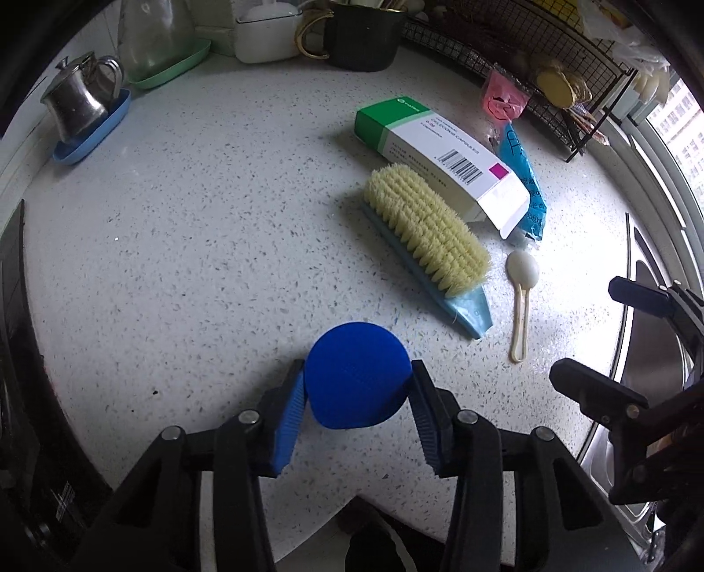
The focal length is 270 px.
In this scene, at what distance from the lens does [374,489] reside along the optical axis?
0.392ft

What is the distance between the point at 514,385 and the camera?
146 millimetres

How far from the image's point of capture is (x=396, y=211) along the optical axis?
0.463ft

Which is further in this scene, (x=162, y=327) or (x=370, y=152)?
(x=370, y=152)

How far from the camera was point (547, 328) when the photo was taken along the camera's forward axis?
0.532ft

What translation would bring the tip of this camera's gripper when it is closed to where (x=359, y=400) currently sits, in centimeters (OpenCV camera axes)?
(0.2, 0.6, -3.3)

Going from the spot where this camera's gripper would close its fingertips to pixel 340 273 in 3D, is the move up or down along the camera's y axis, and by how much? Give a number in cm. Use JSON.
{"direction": "up", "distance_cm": 4.7}

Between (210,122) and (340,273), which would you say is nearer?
(340,273)

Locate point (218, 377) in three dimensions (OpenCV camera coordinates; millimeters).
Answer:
(-74, 45, 126)

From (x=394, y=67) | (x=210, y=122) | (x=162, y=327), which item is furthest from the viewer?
(x=394, y=67)

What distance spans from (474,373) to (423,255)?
0.251 feet

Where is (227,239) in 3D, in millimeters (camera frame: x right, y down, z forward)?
(-78, -34, 149)

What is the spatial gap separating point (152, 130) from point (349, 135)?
0.653 ft

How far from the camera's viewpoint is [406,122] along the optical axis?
0.16 meters

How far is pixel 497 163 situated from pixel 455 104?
0.450 ft

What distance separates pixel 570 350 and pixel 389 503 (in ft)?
0.57

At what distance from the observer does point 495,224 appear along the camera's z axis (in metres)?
0.14

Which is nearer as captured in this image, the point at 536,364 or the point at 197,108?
the point at 536,364

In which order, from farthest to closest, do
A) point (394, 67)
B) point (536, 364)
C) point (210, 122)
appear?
1. point (394, 67)
2. point (210, 122)
3. point (536, 364)

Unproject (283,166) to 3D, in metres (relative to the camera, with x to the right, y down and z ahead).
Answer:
(-0.051, -0.091, 0.170)

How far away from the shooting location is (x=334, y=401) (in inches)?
3.80

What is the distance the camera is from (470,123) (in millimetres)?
219

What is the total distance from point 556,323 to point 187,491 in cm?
23.3

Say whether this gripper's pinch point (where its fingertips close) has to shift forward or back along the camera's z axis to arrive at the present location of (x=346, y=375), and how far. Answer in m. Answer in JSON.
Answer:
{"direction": "back", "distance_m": 0.031}

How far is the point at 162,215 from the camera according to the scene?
14.7 cm

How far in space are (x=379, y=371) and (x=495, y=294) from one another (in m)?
0.11

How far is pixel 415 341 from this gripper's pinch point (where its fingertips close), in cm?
3.8
